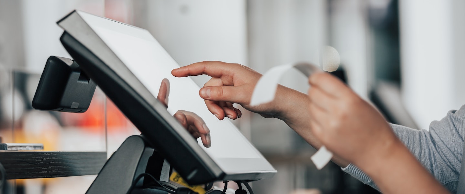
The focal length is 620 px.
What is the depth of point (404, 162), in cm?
73.8
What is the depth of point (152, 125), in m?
0.806
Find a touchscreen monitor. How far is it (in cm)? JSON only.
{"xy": [139, 91], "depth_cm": 79.0}
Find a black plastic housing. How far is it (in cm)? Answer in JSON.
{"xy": [63, 87], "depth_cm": 93.4}
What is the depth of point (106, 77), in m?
0.804
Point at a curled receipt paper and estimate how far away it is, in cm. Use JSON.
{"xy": [270, 91], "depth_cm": 73.6}
